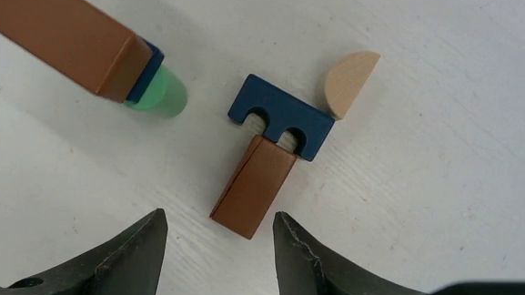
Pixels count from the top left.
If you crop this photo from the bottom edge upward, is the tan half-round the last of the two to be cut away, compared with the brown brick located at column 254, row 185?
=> yes
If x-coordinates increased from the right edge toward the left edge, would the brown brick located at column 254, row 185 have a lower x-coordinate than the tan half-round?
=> no
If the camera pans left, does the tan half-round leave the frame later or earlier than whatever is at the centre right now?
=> earlier
